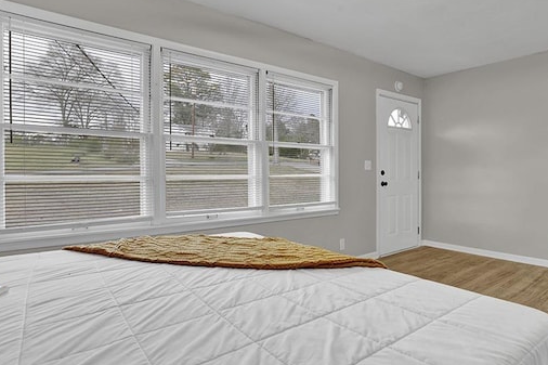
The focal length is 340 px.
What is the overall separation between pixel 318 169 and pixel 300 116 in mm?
625

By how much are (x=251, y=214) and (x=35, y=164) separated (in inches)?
66.9

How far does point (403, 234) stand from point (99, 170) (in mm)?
3831

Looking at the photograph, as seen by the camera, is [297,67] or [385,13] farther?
[297,67]

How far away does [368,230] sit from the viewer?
4.11m

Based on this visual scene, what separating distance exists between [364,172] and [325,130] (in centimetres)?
77

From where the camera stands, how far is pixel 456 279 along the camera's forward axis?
3.35 meters

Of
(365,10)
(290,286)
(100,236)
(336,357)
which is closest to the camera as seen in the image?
(336,357)

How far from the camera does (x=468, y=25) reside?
10.2 ft

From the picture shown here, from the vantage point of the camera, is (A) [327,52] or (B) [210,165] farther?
(A) [327,52]

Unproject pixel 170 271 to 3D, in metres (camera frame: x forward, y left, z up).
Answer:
(1.43, 0.43, -0.37)

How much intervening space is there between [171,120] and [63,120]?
73 cm

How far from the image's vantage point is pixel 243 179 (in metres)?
3.16

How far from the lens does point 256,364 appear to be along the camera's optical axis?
73 centimetres

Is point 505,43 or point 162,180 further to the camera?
point 505,43

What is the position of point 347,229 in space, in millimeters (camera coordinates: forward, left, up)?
(3873, -855, -542)

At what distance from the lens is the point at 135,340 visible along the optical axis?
0.86 meters

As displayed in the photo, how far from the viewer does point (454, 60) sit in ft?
13.3

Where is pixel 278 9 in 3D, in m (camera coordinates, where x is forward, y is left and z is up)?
(2.88, -0.05, 1.48)

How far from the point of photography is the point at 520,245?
3.95 m

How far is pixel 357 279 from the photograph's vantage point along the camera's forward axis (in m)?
1.28

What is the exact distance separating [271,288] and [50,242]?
177 centimetres

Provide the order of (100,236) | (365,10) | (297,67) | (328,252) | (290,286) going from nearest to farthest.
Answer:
(290,286) → (328,252) → (100,236) → (365,10) → (297,67)
